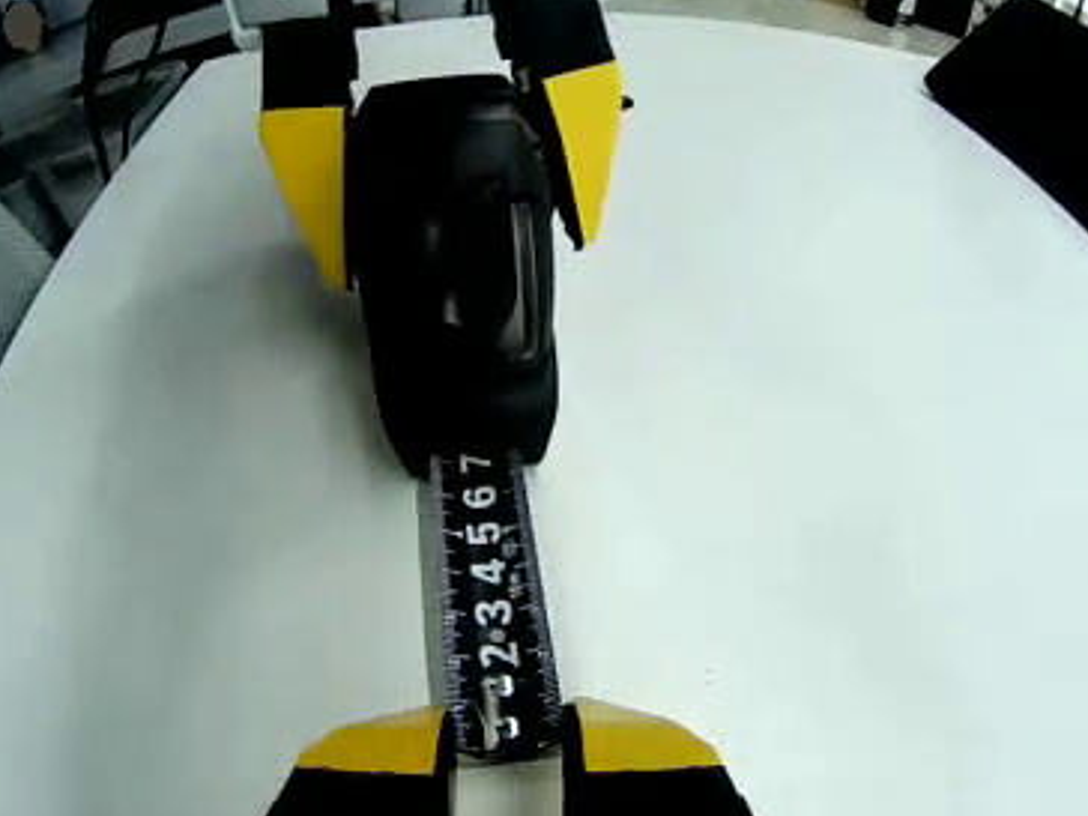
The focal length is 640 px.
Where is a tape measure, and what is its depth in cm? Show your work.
Position in the image: (497, 641)
Endpoints: (441, 615), (542, 599)
Apparent span = √((542 − 441)² + (615 − 599)²) = 102 px
Physical span ≈ 2.2 cm
Depth = focal length × physical span / apparent span = 640 × 2.2 / 102 = 13.8 cm
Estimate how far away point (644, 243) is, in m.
0.232
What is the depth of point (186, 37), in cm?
78.3
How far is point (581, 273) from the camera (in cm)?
22.1
